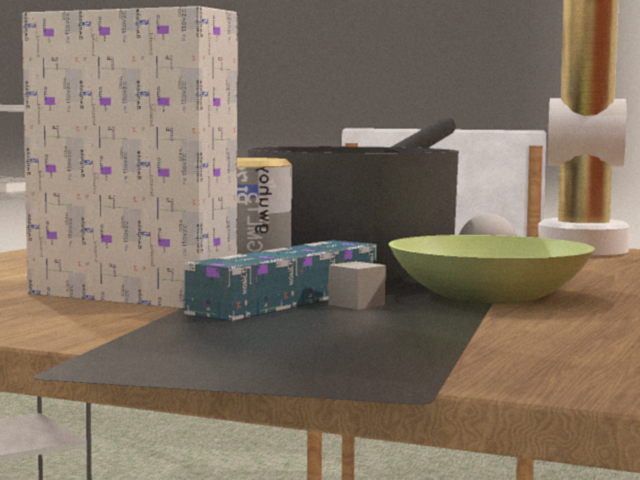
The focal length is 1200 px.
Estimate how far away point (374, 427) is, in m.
0.667
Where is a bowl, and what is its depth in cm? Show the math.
Pixel: (491, 271)
Edge pixels: (404, 269), (581, 269)
Size in the image = 581 - 404 = 177 px
Actual size ≈ 14.0 cm
Distance from the camera = focal length · actual size / size in the image = 1200 · 14.0 / 177 = 94.9 cm
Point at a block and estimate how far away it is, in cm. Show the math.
Pixel: (356, 285)
Edge pixels: (329, 285), (384, 285)
Size in the image = 384 - 329 = 55 px
Actual size ≈ 4.3 cm
Distance from the camera = focal length · actual size / size in the image = 1200 · 4.3 / 55 = 93.8 cm
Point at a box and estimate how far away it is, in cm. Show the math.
Pixel: (128, 150)
Edge pixels: (129, 9), (129, 303)
Size in the image = 303 - 9 = 294 px
Actual size ≈ 22.6 cm
Distance from the camera = focal length · actual size / size in the image = 1200 · 22.6 / 294 = 92.2 cm
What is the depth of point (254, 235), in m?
0.985
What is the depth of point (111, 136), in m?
0.934
